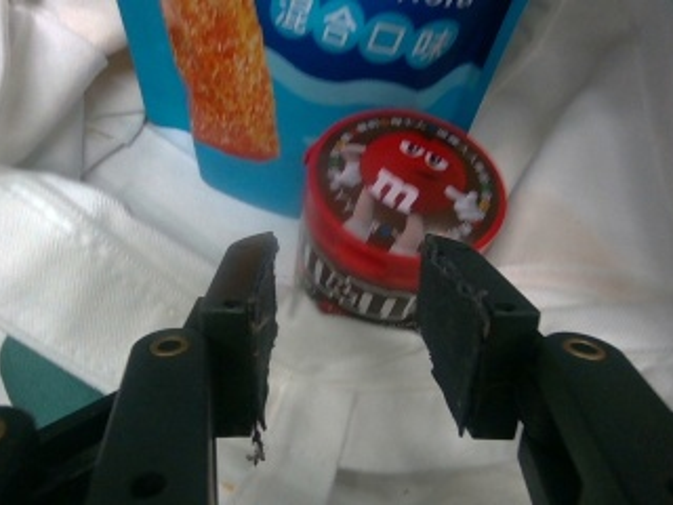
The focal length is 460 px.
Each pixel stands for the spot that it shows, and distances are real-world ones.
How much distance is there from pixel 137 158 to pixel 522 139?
0.604 ft

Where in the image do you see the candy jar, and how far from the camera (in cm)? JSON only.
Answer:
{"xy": [402, 211], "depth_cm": 13.8}

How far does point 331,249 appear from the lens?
5.54 inches

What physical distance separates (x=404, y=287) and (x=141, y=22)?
0.529 feet

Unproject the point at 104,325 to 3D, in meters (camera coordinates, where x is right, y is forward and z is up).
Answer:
(-0.063, 0.120, -0.020)

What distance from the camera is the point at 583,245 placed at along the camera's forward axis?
163 mm

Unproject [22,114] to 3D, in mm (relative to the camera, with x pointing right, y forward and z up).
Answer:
(-126, 173, 55)

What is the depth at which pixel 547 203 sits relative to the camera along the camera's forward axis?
17.2 centimetres

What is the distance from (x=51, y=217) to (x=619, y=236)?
0.174m

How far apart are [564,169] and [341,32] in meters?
0.095

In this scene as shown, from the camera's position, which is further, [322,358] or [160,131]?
[160,131]

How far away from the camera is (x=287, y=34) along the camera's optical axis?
0.150 meters

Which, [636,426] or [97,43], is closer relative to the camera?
[636,426]

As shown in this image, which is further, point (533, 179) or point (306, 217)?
point (533, 179)

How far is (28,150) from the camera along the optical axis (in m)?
0.178

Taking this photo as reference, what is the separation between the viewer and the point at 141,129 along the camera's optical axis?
0.239m

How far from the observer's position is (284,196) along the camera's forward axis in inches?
8.32

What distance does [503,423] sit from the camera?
7.6cm

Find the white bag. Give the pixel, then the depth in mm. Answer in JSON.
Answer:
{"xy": [68, 285], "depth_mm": 114}
